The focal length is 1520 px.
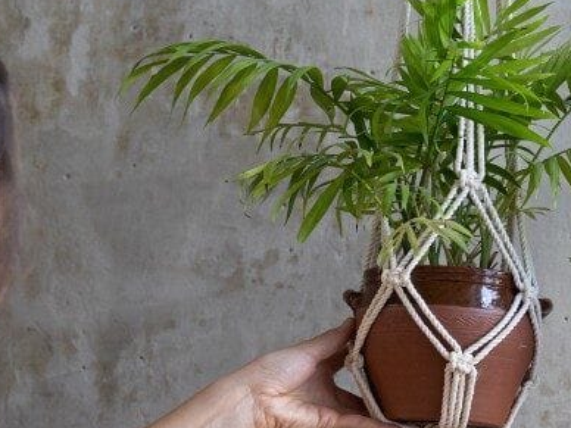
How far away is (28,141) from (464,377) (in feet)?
3.35

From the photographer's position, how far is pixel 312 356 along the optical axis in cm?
175

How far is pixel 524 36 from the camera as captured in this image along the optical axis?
1612 mm

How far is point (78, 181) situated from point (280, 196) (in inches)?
12.3

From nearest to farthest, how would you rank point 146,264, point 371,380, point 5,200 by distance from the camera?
point 5,200 < point 371,380 < point 146,264

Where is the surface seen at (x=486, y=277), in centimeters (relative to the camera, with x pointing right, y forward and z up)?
(22, 162, -7)

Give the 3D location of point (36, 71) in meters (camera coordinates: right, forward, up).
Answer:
(-0.37, 2.38, 0.21)

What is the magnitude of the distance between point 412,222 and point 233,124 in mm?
771

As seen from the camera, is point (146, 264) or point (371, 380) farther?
point (146, 264)

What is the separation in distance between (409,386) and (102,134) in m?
0.90

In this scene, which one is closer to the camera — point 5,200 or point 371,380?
point 5,200

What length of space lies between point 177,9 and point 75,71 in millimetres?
180

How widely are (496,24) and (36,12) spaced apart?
96cm

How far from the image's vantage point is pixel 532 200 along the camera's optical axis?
7.54 ft

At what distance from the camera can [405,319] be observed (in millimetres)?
1602

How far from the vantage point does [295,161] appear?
1.73 m

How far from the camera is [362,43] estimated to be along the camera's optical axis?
2340mm

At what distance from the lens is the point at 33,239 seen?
2.34m

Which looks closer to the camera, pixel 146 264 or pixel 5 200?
pixel 5 200

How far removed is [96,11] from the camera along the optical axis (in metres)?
2.38

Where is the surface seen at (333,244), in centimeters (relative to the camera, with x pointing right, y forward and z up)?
(7, 231, -5)

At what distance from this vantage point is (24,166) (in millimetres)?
2366

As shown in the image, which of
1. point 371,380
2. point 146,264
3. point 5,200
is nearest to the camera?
point 5,200
